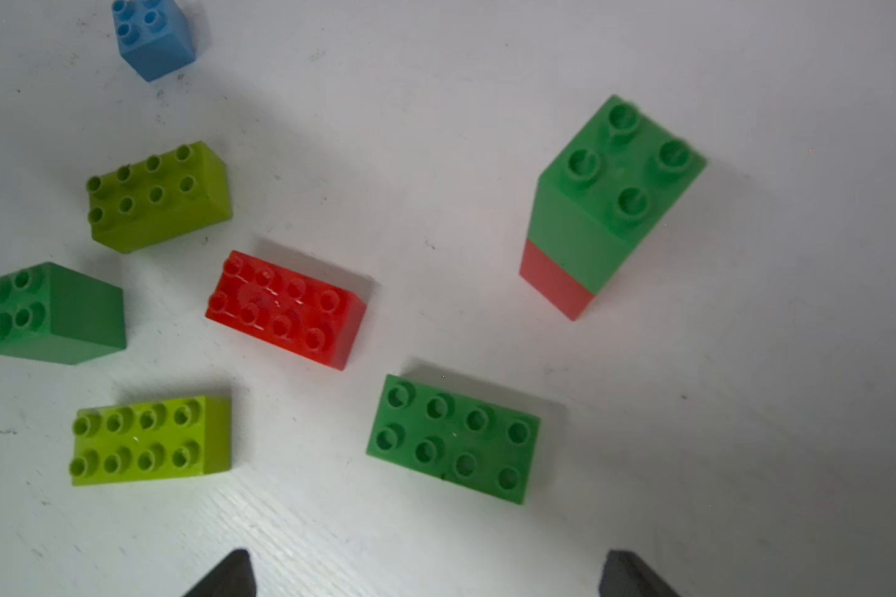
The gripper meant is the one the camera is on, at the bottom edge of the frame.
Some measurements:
Left or right: where is the lime brick located at (x=161, y=197) relative to the jaws?

Left

Left or right: where is the dark green brick located at (x=462, y=440) relative to the jaws?

Right

What's the along-axis gap between the gripper tips and the lime brick located at (x=161, y=197)?

~0.146 metres

